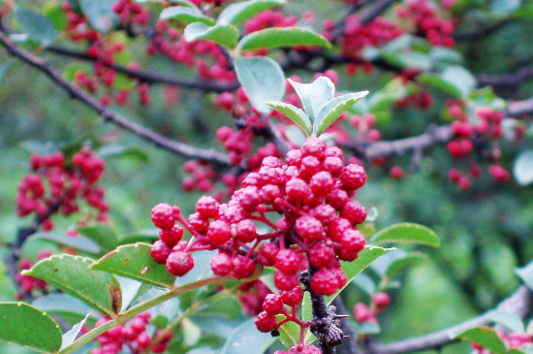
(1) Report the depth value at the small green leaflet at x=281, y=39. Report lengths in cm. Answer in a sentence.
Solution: Looking through the camera, the small green leaflet at x=281, y=39 is about 18.4 cm away.
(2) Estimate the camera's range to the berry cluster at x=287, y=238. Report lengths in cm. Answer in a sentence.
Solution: The depth at the berry cluster at x=287, y=238 is 14.1 cm.
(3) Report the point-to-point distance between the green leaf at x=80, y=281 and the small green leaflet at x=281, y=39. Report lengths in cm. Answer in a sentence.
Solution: In the real scene, the green leaf at x=80, y=281 and the small green leaflet at x=281, y=39 are separated by 7.9 cm, point to point.
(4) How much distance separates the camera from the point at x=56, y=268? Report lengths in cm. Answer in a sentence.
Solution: Measured from the camera, the point at x=56, y=268 is 14.1 cm away.
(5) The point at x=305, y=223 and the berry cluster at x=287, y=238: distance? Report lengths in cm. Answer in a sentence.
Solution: Taking depth into account, the point at x=305, y=223 and the berry cluster at x=287, y=238 are 1.0 cm apart.
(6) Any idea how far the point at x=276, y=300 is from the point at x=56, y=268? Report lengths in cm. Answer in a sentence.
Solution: The straight-line distance between the point at x=276, y=300 and the point at x=56, y=268 is 4.2 cm.
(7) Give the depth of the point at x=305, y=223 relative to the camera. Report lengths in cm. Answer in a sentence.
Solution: In camera coordinates, the point at x=305, y=223 has a depth of 13.2 cm.
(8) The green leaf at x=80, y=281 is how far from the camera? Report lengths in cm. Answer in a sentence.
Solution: The camera sees the green leaf at x=80, y=281 at a depth of 14.4 cm.
